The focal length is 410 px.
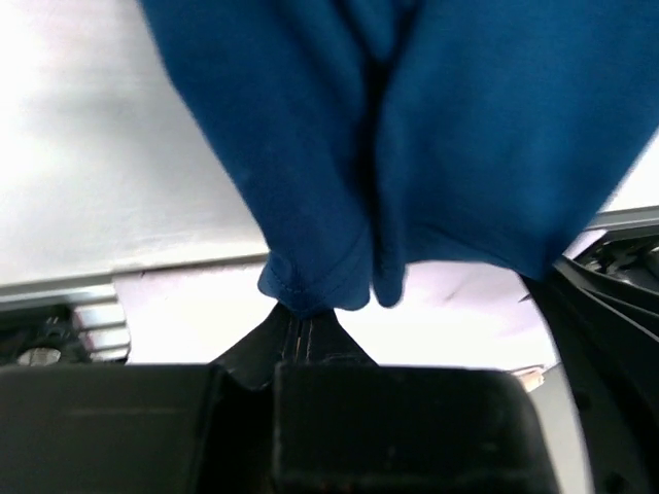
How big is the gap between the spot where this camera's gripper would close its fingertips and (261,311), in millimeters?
138

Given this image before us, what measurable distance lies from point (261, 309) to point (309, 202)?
156mm

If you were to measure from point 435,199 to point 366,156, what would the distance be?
3.7 cm

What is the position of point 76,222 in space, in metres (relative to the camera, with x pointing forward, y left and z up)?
(0.172, 0.105, 0.012)

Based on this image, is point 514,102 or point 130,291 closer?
point 514,102

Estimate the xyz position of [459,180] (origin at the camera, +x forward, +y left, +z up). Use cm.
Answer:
(16.1, -5.5, 2.8)

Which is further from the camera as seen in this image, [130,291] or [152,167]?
[130,291]

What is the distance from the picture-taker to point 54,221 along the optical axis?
0.550 feet

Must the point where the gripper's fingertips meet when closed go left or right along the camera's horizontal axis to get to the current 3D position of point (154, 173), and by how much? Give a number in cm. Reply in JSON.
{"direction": "left", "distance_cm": 6.3}

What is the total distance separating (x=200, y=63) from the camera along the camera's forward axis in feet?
0.377

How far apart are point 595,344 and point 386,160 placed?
0.346 ft

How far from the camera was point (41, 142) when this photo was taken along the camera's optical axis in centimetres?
13.9

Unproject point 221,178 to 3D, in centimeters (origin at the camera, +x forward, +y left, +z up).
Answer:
(17.7, 4.4, 3.2)

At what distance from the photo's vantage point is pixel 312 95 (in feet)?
0.427

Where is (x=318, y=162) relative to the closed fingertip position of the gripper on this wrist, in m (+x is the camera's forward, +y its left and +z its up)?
(-0.011, -0.004, 0.047)

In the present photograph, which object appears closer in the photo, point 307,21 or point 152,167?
point 307,21

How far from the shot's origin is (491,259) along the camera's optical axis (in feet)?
0.598

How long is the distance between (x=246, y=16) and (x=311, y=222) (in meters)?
0.063

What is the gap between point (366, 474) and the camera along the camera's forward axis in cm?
2.9

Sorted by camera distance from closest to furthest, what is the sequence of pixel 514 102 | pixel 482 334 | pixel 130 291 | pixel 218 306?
pixel 514 102, pixel 130 291, pixel 218 306, pixel 482 334

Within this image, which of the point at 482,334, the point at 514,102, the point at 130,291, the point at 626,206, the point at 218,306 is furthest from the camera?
the point at 482,334

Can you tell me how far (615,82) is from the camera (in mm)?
139

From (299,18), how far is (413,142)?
0.197ft

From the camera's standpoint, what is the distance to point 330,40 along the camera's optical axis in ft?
0.404

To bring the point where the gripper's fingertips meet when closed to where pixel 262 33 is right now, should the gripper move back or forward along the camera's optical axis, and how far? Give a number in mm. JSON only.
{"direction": "back", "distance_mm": 36}

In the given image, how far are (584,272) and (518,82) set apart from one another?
9.7cm

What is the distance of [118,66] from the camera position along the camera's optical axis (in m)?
0.127
